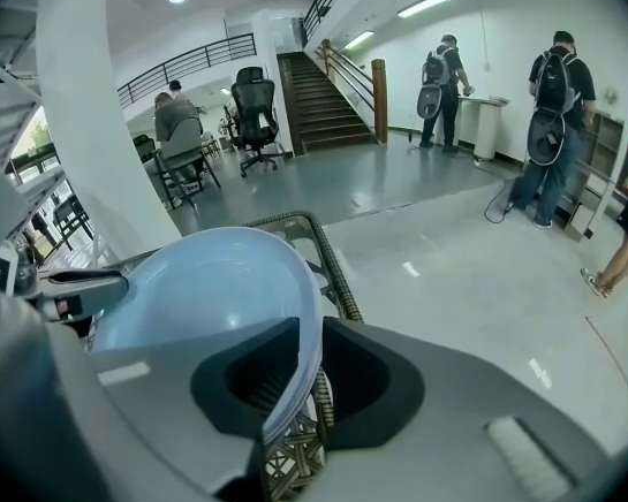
How far back from the lens is the point at (197,336) (millimetres)? No need to be exact. 133 mm
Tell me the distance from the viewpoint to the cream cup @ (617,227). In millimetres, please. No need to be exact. I don't see any cream cup in this image.
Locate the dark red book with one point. I'd need a view that shows the dark red book, and this one doesn't.
